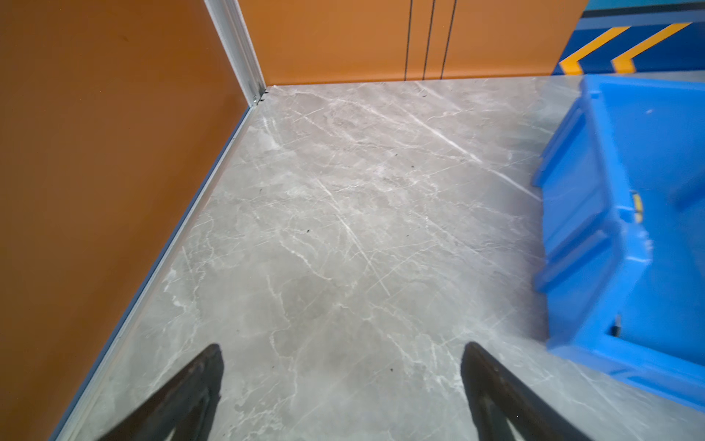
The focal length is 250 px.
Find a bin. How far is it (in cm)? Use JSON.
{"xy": [620, 176], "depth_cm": 17.4}
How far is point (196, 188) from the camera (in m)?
0.44
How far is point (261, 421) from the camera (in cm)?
21.2
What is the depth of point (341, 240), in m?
0.30
